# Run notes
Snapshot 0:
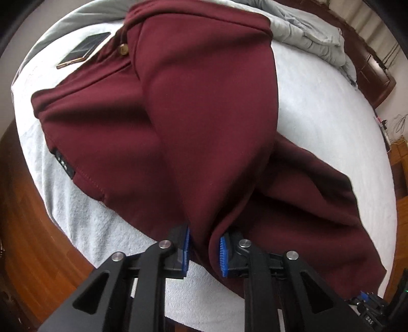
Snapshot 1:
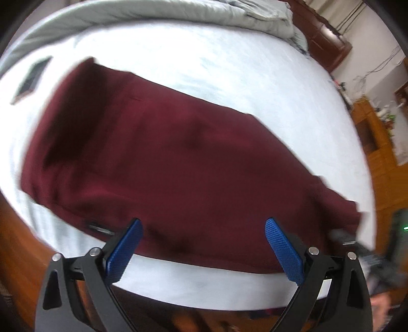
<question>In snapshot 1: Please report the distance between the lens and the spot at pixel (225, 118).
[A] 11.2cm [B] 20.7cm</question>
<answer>B</answer>
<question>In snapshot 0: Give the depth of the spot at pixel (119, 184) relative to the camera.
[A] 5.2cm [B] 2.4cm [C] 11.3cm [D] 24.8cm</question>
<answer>C</answer>
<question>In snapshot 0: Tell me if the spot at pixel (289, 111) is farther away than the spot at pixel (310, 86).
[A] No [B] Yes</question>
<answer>A</answer>
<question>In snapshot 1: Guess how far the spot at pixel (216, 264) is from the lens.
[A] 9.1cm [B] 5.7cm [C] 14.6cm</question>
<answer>C</answer>
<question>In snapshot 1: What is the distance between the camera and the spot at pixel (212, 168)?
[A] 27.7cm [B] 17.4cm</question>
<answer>B</answer>
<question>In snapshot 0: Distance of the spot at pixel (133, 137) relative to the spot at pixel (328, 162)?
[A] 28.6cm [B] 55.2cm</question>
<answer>A</answer>
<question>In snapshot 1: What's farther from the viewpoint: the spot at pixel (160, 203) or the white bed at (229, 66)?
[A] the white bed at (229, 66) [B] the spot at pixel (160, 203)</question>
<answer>A</answer>
